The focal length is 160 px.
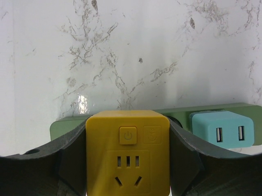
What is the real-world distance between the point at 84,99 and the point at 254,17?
239 millimetres

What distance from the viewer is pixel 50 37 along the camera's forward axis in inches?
8.40

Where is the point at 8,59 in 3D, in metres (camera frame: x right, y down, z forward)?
(-0.168, -0.053, 0.218)

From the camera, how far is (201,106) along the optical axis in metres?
0.201

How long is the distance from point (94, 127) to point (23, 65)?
6.87 inches

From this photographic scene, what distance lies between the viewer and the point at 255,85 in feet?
0.665

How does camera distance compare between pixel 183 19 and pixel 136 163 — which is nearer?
pixel 136 163

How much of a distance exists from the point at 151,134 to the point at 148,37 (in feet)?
0.467

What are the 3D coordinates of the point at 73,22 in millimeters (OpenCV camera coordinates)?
(-76, -100, 211)

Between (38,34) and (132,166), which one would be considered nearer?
(132,166)

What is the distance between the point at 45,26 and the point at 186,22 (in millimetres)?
187

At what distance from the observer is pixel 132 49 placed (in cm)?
20.8

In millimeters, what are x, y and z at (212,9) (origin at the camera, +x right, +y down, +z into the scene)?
(103, -112, 201)

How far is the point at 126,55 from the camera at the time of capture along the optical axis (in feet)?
0.687

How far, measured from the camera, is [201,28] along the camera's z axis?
0.666 ft

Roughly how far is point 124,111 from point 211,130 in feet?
0.246

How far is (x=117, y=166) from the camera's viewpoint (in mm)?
105

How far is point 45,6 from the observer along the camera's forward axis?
21.2 cm

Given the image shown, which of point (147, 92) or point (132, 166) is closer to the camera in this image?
point (132, 166)

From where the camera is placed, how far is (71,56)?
213 millimetres

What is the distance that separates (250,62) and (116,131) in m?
0.198
